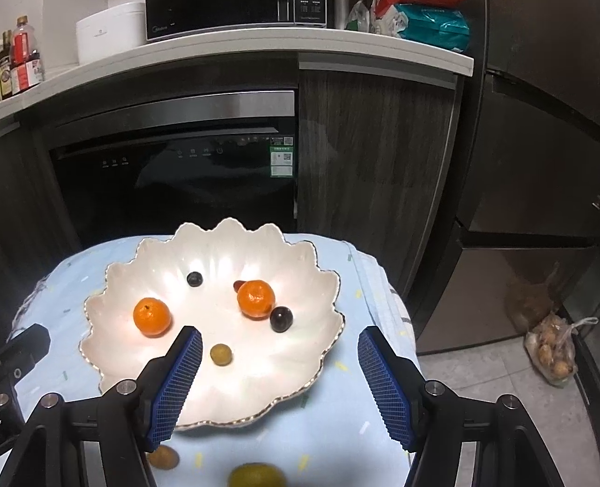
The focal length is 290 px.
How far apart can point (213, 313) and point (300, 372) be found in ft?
0.468

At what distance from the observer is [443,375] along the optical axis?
74.9 cm

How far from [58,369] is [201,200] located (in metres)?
0.434

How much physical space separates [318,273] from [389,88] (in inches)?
14.78

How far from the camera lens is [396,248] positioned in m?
0.685

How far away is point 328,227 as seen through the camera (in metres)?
0.640

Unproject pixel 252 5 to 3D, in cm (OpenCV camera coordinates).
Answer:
(-9.6, -54.4, 48.4)

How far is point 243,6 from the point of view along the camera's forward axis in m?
0.482

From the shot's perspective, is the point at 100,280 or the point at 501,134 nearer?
the point at 100,280

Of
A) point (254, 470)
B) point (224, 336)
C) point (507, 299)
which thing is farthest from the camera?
point (507, 299)

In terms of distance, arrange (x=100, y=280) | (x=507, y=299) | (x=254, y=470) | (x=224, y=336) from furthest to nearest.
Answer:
(x=507, y=299)
(x=100, y=280)
(x=224, y=336)
(x=254, y=470)

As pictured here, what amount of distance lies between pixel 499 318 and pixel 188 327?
91.8 cm

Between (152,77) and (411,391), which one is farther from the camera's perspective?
(152,77)

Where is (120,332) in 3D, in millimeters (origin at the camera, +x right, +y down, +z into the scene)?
(-207, 103, 276)

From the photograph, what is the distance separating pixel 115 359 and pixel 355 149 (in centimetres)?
52.0

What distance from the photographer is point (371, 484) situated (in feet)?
0.586

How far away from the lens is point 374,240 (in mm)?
667

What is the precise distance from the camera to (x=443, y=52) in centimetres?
38.1

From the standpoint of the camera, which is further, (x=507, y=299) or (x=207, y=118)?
(x=507, y=299)

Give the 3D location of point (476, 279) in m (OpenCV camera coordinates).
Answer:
(0.426, 0.084, 0.596)

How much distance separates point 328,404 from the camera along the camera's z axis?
25.0 centimetres

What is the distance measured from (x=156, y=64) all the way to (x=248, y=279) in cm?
41.4

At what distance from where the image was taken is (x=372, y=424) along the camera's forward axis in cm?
22.9
